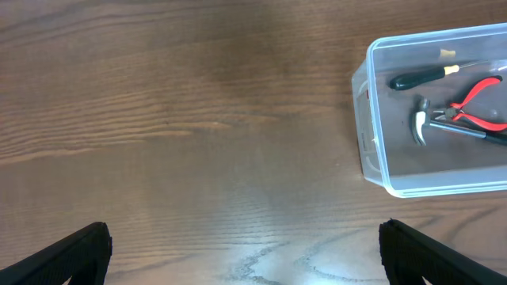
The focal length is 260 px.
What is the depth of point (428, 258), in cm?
6.5
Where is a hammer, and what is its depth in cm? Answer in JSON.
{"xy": [421, 119], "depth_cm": 37.5}
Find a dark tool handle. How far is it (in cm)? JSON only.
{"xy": [405, 81], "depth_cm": 37.2}
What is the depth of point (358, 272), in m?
0.38
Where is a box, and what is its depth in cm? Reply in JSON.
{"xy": [456, 165], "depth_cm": 38.0}
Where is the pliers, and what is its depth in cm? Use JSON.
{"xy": [453, 113], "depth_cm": 37.7}
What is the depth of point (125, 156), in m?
0.40
